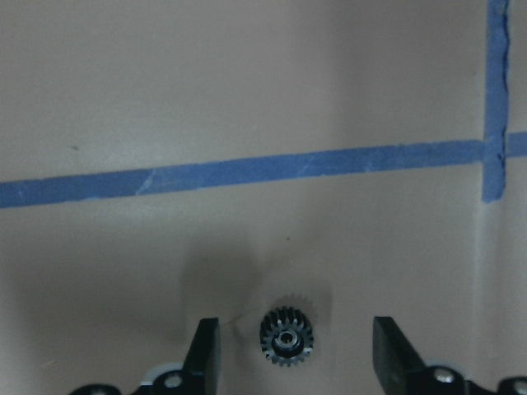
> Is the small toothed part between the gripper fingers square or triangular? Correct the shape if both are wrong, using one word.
Round
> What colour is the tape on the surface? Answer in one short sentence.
The tape is blue.
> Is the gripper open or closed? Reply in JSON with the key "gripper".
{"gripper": "open"}
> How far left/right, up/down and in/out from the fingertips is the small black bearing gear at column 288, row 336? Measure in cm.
Move the gripper 0.3 centimetres to the left, 0.2 centimetres down and 0.4 centimetres forward.
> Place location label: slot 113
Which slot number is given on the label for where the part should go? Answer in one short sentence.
The part should go in slot 113.
